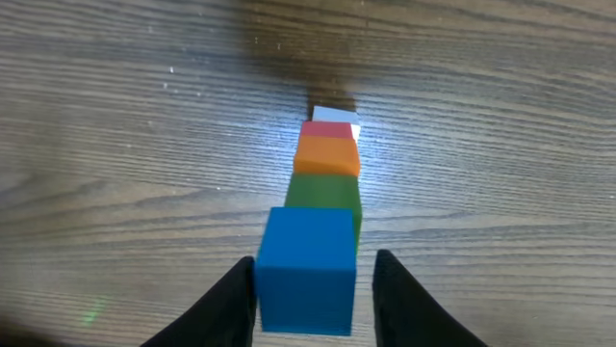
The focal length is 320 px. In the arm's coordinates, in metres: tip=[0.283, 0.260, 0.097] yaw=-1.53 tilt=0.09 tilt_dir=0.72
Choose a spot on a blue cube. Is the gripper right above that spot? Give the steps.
Blue cube: at (307, 270)
Going straight down, the gripper lands at: (307, 273)
Gap right in the image ~ 0.001 m
Gap up in the image ~ 0.015 m
Image right, in the arm's axes = (cos(yaw), sin(yaw)) = (cos(-1.53), sin(-1.53)) = (0.041, -0.999)
Image up, in the arm's axes = (-sin(yaw), cos(yaw)) = (0.999, 0.041)
Move = gap right * image right + gap up * image up = 0.001 * (0.041, -0.999) + 0.015 * (0.999, 0.041) = (0.015, 0.000) m
Goal = tip + move = (0.283, 0.260) + (0.015, 0.000) = (0.298, 0.260) m
Length of the move = sqrt(0.015**2 + 0.000**2) = 0.015 m
Lined up (within 0.02 m)? 0.015 < 0.02, so yes
